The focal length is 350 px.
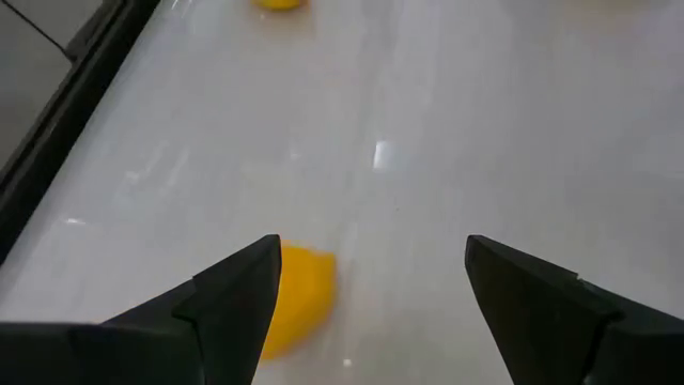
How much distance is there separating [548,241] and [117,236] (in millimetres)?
268

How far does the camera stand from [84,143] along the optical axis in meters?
0.256

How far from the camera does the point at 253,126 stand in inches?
9.88

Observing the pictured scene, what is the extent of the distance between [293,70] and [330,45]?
0.038m

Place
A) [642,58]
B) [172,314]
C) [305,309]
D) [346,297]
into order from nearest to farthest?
[172,314] < [305,309] < [346,297] < [642,58]

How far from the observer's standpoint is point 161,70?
282 millimetres

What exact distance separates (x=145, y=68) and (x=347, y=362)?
27.4cm

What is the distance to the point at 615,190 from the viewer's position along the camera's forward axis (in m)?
0.209

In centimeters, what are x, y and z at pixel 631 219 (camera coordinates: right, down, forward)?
(16.8, 1.4, 20.1)

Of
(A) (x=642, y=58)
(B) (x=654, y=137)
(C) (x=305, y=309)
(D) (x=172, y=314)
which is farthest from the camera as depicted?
(A) (x=642, y=58)

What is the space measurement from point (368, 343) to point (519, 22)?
0.265 m

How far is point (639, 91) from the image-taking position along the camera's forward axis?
237 mm

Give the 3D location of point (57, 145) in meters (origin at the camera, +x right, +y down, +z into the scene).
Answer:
(-0.208, -0.036, 0.247)

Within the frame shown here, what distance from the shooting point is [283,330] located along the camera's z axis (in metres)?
0.170

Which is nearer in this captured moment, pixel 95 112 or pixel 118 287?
pixel 118 287

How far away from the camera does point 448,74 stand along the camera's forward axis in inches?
10.10

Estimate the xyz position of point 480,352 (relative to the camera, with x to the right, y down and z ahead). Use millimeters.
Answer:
(71, 82, 180)

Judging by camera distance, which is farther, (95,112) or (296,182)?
(95,112)

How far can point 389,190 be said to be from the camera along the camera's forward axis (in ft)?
0.728

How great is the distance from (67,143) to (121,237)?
0.307 feet

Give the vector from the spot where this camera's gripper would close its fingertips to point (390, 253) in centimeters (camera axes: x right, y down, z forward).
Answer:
(1.7, 1.5, 9.6)

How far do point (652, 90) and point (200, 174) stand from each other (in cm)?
31.7

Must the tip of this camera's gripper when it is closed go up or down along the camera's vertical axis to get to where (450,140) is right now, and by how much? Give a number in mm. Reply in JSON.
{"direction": "up", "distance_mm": 56}

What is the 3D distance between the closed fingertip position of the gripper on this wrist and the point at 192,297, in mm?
59

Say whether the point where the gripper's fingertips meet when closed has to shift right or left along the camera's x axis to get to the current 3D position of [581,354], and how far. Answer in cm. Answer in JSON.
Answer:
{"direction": "right", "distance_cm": 3.3}

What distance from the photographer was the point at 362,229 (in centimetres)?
21.3
